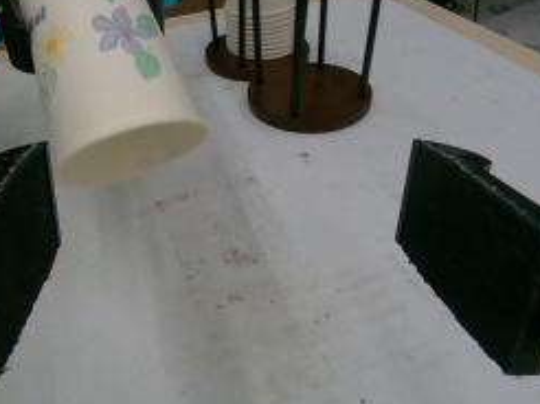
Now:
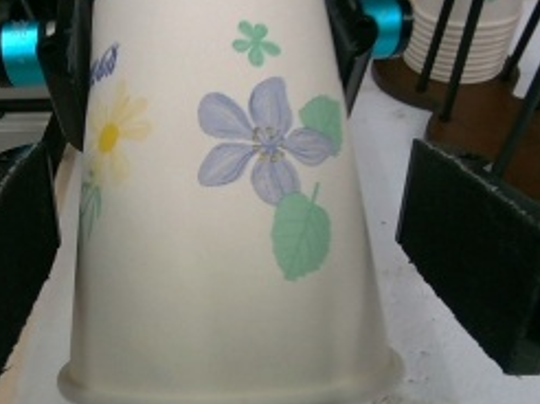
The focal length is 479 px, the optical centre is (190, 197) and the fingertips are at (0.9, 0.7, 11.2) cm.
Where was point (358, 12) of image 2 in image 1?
out of view
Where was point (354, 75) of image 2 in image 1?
[158, 7]
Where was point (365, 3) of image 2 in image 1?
out of view
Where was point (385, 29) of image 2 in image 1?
out of view
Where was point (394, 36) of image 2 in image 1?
out of view
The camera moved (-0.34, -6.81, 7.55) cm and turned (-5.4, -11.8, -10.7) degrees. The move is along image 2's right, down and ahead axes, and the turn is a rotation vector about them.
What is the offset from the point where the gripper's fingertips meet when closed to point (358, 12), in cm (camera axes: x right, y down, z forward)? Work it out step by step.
Match in image 1: out of view, so can't triangulate
Estimated depth ≈ 11.9 cm
Right of the camera = (x − centre x) × depth / focal length = (358 − 190) × 11.9 / 479 = 4.2 cm
Down from the camera = (y − centre y) × depth / focal length = (12 − 197) × 11.9 / 479 = -4.6 cm
Offset = (right, down, depth) − fingertips = (4.2, -4.6, 11.9) − (0.9, 0.7, 11.2) = (3.3, -5.3, 0.7) cm
Between the fingers? no
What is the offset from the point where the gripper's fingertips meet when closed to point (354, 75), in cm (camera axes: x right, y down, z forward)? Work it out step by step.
Match in image 1: (158, 7)
Lens distortion: small
Corrected for the turn = (158, 7) rotated by (5.4, 11.8, 10.7) degrees = (300, -44)
Shift in y = -44 − 75 = -119 px
Pixels from centre = -44 − 197 = -241 px
Depth = (focal length × move down − pixels from centre × move ahead) / shift = (479 × (-6.81) − (-241) × 7.55) / (-119) = (-3261.99 − (-1819.55)) / (-119) = -1442.44 / (-119) = 12.1 cm
Right of the camera = (x − centre x) × depth / focal length = (354 − 190) × 12.1 / 479 = 4.1 cm
Down from the camera = (y − centre y) × depth / focal length = (75 − 197) × 12.1 / 479 = -3.1 cm
Offset = (right, down, depth) − fingertips = (4.1, -3.1, 12.1) − (0.9, 0.7, 11.2) = (3.2, -3.8, 0.9) cm
Between the fingers? no
